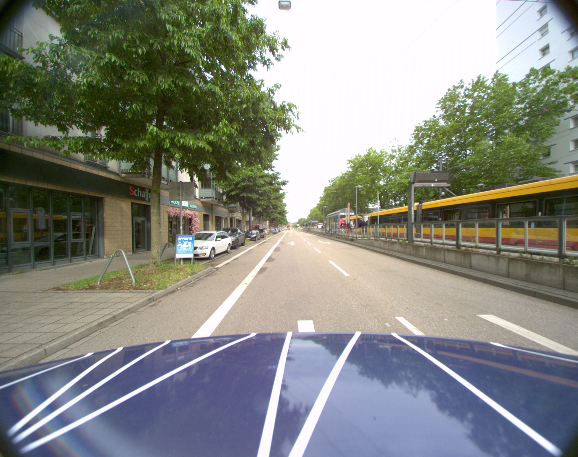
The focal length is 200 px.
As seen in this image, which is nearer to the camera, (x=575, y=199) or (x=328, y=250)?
(x=575, y=199)

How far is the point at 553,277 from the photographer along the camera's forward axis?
403 cm

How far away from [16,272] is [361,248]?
621 inches

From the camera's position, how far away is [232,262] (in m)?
10.4

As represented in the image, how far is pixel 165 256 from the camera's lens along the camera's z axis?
11.9m

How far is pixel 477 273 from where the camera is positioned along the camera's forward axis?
5711 mm

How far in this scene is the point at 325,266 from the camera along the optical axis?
870 cm

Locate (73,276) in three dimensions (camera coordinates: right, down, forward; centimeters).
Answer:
(-742, 155, 696)

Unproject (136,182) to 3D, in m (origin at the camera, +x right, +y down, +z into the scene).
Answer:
(-8.68, -2.70, 11.44)

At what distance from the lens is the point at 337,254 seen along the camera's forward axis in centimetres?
1212

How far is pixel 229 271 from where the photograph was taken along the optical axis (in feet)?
27.1

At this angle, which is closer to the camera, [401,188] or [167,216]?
[167,216]

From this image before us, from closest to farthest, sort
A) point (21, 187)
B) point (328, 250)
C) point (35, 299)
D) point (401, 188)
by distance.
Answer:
point (35, 299) → point (21, 187) → point (328, 250) → point (401, 188)

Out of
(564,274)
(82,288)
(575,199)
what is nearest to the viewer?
(564,274)

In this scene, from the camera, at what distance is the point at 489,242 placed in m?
11.4

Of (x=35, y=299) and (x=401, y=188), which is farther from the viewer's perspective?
(x=401, y=188)

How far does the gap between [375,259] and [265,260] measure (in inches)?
220

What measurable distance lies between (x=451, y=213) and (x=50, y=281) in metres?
23.7

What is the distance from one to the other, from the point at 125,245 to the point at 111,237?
3.33 ft

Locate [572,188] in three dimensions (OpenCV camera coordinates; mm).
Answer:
(11163, -1662, 8028)

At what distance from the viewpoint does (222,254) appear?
13326mm

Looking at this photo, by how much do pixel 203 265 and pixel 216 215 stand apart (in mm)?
15770

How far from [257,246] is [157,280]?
516 inches
